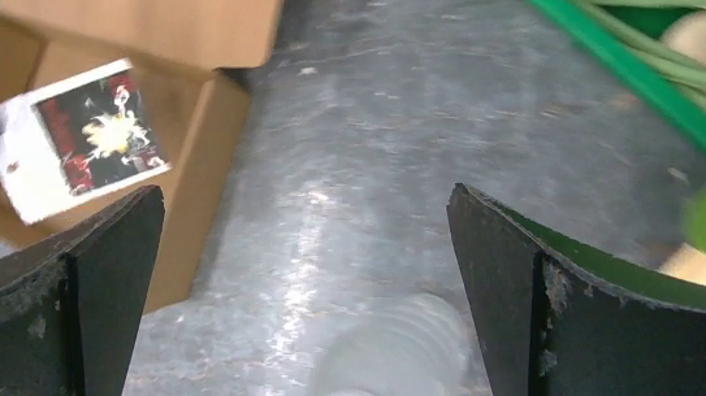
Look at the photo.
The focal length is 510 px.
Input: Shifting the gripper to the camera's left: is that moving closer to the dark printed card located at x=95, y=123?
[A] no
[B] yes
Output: B
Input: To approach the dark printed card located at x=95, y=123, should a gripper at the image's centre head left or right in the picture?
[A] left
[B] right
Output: A
